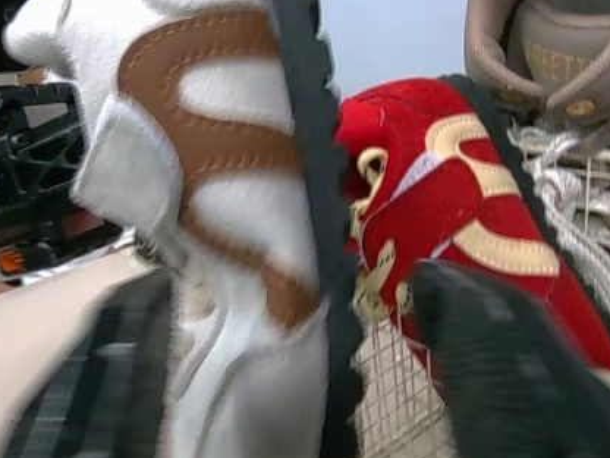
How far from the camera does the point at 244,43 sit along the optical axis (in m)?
0.112

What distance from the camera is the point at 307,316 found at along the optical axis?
11.1 centimetres

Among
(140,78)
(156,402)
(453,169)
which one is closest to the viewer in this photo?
(156,402)

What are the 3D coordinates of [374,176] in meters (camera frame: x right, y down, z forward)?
(0.024, -0.018, 0.203)

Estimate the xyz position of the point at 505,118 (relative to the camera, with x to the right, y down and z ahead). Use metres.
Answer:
(0.072, -0.040, 0.214)

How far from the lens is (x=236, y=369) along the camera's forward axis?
11.1 cm

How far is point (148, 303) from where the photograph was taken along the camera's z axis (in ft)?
0.269

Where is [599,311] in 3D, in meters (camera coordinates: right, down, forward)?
(0.097, 0.027, 0.198)

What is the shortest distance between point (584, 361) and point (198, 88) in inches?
3.12

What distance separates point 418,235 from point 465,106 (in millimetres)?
53

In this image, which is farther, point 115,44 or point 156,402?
point 115,44

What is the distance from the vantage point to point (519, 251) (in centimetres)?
19.2

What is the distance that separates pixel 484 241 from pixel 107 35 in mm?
134

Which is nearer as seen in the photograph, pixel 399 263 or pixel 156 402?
pixel 156 402

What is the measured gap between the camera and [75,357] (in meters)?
0.068

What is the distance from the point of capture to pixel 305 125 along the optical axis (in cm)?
11.5

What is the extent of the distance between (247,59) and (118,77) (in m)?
0.026

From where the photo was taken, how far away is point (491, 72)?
21.7 cm

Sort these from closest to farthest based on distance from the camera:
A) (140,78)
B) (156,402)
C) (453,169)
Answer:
(156,402), (140,78), (453,169)

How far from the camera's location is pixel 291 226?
11.2 centimetres

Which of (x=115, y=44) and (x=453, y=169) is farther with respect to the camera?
(x=453, y=169)

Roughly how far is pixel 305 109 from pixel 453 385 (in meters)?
0.059

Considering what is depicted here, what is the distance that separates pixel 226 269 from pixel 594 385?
6.7 centimetres
